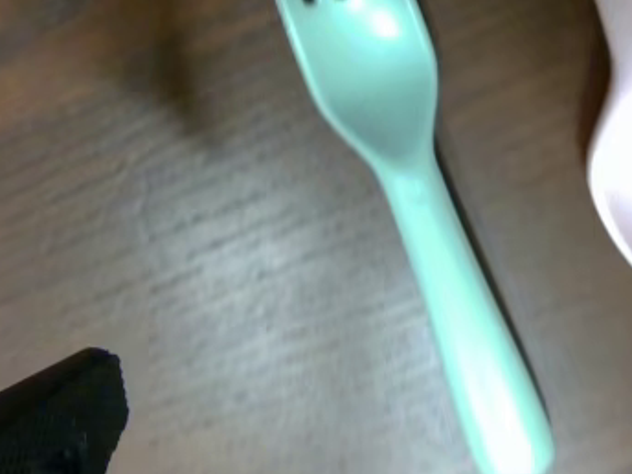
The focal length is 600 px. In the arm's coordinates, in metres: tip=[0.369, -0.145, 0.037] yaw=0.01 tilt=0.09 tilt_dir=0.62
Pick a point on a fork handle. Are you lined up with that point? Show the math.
Fork handle: pixel (496, 397)
Going straight down, the gripper lands at: (363, 258)
Error right in the image: about 0.033 m
Error up in the image: about -0.036 m
Image right, in the arm's axes = (cos(yaw), sin(yaw)) = (cos(0.01), sin(0.01)) = (1.000, 0.010)
Image up, in the arm's axes = (-sin(yaw), cos(yaw)) = (-0.010, 1.000)
Move = error right * image right + error up * image up = 0.033 * (1.000, 0.010) + (-0.036) * (-0.010, 1.000) = (0.033, -0.036) m
Goal = tip + move = (0.369, -0.145) + (0.033, -0.036) = (0.402, -0.181) m
Distance to move = sqrt(0.033^2 + (-0.036)^2) = 0.049 m
Lined up (within 0.02 m)? 0.049 >= 0.02, so no
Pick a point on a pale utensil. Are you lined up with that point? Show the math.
Pale utensil: pixel (357, 32)
Going straight down, the gripper lands at: (363, 258)
Error right in the image: about -0.001 m
Error up in the image: about 0.052 m
Image right, in the arm's axes = (cos(yaw), sin(yaw)) = (cos(0.01), sin(0.01)) = (1.000, 0.010)
Image up, in the arm's axes = (-sin(yaw), cos(yaw)) = (-0.010, 1.000)
Move = error right * image right + error up * image up = -0.001 * (1.000, 0.010) + 0.052 * (-0.010, 1.000) = (-0.002, 0.052) m
Goal = tip + move = (0.369, -0.145) + (-0.002, 0.052) = (0.367, -0.093) m
Distance to move = sqrt((-0.002)^2 + 0.052^2) = 0.052 m
Lined up (within 0.02 m)? 0.052 >= 0.02, so no
